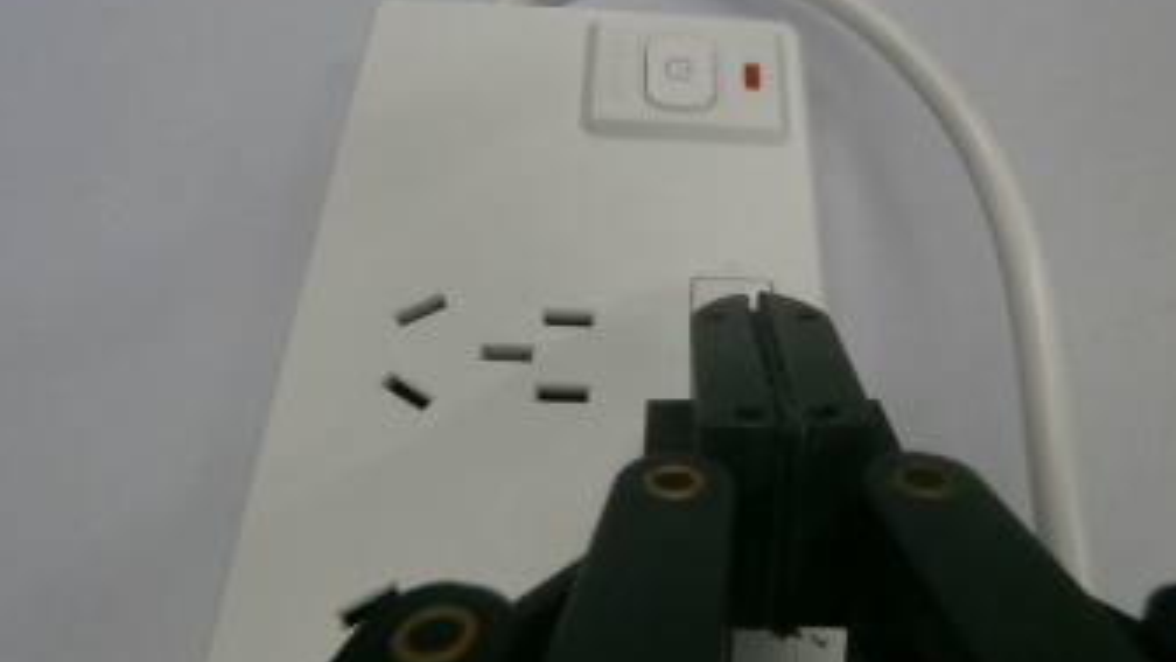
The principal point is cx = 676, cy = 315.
**Using a camera-centered coordinate system with x right, y down, z forward, where is the power strip, in inches?**
(-0.7, -0.9, 5.2)

**Relative to the camera, what is the 3D location of the power button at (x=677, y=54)? Give three values in inches along the axes x right, y down, z forward.**
(0.0, -2.0, 5.7)

